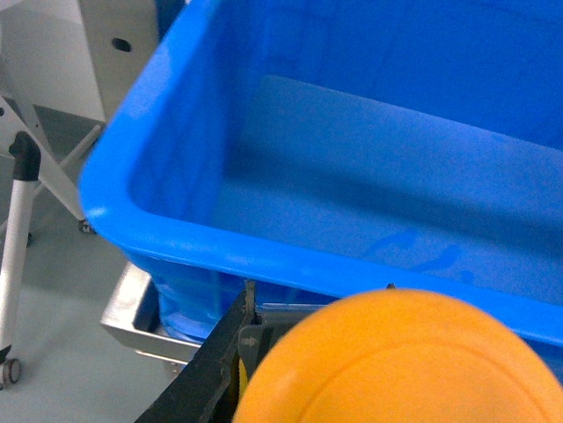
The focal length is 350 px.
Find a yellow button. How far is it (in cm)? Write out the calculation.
Pixel: (405, 360)
Edges: (266, 354), (537, 354)
Span in pixels = 537 − 266 = 271 px
Physical span ≈ 4.7 cm
Distance = focal length × physical span ÷ span in pixels = 350 × 4.7 ÷ 271 = 6.1 cm
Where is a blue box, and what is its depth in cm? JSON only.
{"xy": [289, 264], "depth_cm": 12.4}
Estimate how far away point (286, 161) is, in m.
0.351
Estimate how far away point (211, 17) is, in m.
0.185
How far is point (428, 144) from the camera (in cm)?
39.6
